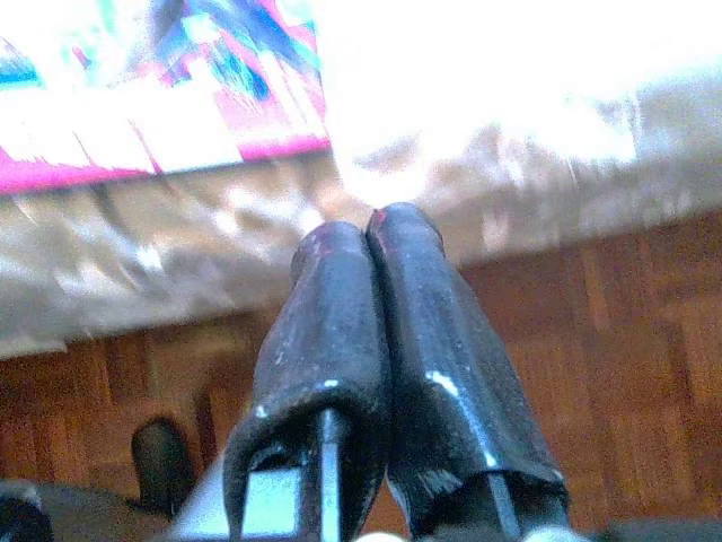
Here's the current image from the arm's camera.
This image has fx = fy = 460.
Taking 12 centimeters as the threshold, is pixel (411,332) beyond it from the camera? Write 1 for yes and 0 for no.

0

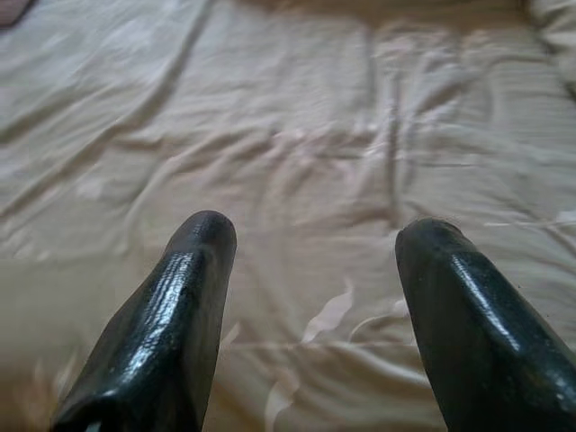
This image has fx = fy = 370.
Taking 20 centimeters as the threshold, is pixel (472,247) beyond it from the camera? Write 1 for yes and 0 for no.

0

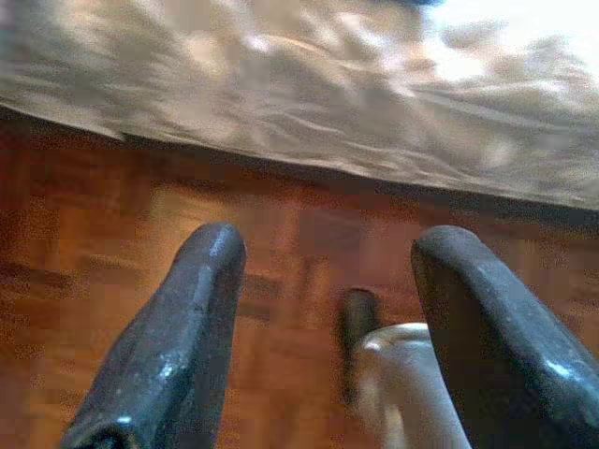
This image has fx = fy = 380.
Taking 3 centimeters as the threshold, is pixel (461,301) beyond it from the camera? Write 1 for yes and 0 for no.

1

